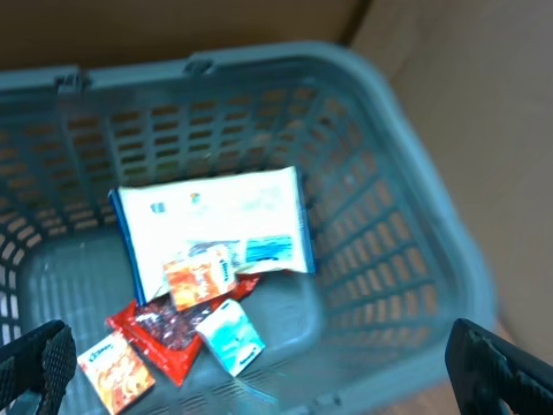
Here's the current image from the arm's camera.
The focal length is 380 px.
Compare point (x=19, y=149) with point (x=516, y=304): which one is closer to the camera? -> point (x=19, y=149)
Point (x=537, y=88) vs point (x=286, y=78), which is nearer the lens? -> point (x=286, y=78)
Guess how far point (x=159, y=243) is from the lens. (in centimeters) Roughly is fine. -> 42 cm
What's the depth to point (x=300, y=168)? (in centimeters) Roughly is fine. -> 47 cm
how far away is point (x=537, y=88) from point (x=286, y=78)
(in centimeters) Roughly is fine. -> 32 cm
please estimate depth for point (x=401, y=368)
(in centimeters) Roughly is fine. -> 25 cm
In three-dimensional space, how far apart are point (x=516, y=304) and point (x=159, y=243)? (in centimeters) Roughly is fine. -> 54 cm
